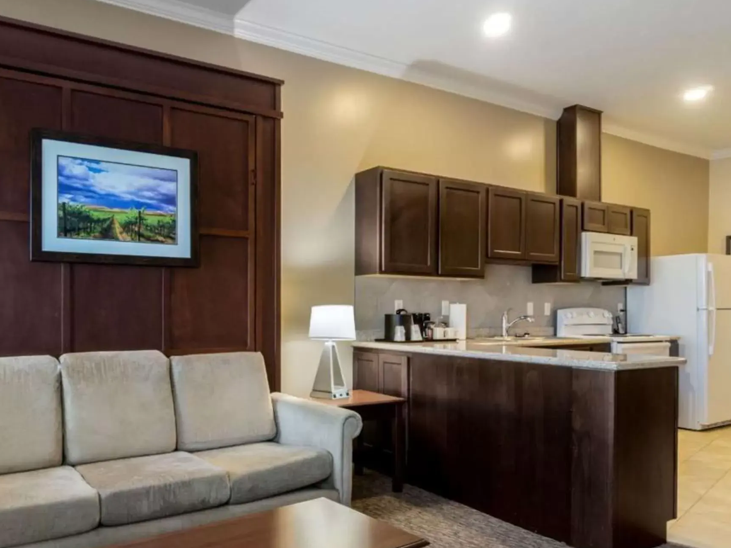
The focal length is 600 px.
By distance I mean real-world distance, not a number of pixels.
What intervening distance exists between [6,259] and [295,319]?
183 cm

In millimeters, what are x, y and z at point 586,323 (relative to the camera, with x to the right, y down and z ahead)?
(2131, 501, 5882)

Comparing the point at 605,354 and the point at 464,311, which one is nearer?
the point at 605,354

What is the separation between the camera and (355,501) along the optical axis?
3532 mm

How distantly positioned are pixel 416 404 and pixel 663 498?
1.52 m

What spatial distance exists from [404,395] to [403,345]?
36 centimetres

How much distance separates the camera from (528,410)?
10.4ft

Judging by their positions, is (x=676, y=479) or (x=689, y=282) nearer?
(x=676, y=479)

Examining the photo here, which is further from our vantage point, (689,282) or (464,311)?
(689,282)

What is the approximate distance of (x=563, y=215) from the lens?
5.49 meters

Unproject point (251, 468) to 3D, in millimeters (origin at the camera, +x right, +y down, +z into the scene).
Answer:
(-536, 912, 2706)

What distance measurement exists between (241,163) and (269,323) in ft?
3.45

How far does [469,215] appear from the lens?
4805 millimetres

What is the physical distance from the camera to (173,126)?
367cm

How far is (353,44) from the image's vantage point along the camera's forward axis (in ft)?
14.8

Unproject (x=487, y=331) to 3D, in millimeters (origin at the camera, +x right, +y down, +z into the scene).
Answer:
(1058, 518, 5273)

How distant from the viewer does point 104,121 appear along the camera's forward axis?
3.44 m

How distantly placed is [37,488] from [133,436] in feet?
2.02

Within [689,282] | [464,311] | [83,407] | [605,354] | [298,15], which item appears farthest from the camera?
[689,282]

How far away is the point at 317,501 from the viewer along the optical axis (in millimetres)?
2312

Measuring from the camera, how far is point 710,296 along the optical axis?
19.2 ft

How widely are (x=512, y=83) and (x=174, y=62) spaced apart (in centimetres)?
286

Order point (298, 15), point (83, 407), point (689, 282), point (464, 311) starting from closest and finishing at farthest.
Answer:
point (83, 407) → point (298, 15) → point (464, 311) → point (689, 282)
